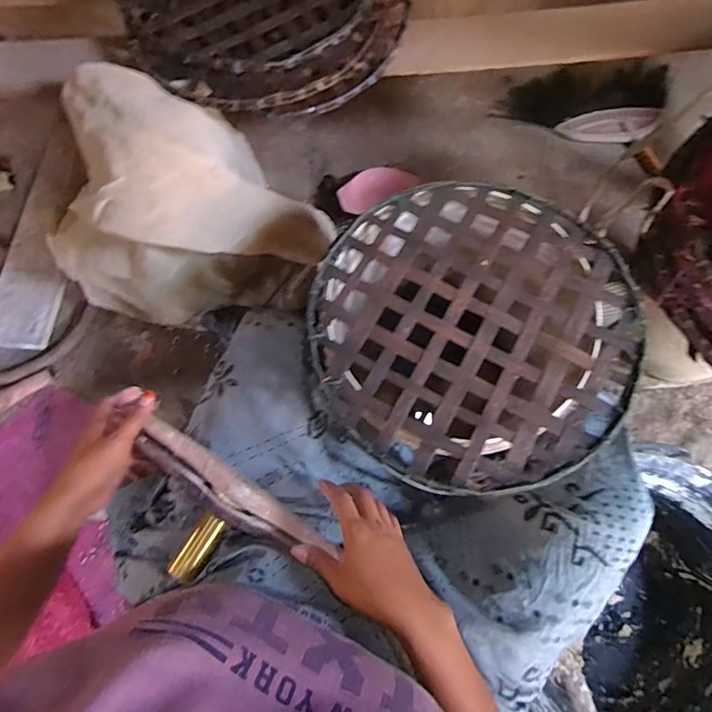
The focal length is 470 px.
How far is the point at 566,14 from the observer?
2.226 feet

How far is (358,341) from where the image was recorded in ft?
1.663

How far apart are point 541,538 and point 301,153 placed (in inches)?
35.13

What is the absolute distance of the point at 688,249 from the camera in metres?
0.550

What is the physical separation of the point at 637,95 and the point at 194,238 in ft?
3.400

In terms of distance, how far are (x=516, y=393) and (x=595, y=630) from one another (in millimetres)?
533

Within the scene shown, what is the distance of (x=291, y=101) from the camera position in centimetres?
58.7

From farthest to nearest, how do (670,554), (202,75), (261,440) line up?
(670,554), (202,75), (261,440)

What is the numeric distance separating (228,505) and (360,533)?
14.9cm

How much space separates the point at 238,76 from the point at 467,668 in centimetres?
70.6

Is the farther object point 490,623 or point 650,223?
point 650,223

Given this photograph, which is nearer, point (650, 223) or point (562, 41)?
point (650, 223)

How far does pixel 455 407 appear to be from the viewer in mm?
488

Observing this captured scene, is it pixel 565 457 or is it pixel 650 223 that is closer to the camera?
pixel 565 457

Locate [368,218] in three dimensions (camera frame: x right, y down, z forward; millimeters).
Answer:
(14, -161, 549)

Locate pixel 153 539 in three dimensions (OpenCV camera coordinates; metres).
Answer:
(-0.235, 0.214, 0.546)

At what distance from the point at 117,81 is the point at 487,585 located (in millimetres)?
721

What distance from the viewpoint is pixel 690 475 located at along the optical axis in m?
0.677

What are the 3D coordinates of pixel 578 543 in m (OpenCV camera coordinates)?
(0.225, 0.190, 0.474)

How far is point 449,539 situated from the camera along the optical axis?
572mm

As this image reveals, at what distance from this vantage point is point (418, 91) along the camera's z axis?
1.073m

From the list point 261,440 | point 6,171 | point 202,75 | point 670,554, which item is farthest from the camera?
point 6,171

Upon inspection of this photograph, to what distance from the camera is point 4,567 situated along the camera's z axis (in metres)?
0.401
